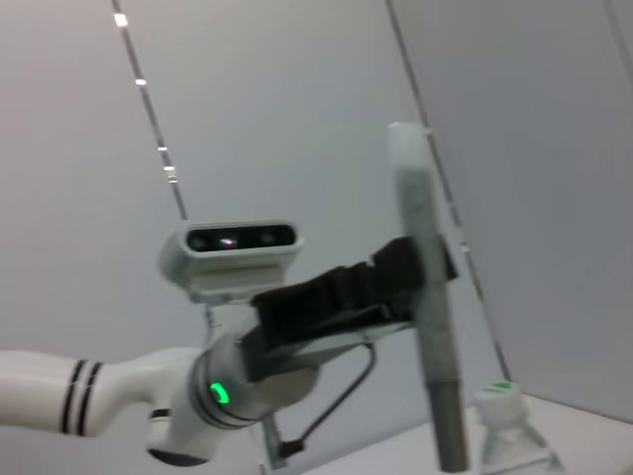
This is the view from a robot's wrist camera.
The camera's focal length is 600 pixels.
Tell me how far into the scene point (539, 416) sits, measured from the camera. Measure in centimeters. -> Depth: 81.3 cm.
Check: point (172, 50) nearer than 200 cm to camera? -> yes
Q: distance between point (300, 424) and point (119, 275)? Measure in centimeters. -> Straight line: 33.4 cm.
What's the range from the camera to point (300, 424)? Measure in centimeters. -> I'd say 87.8 cm.
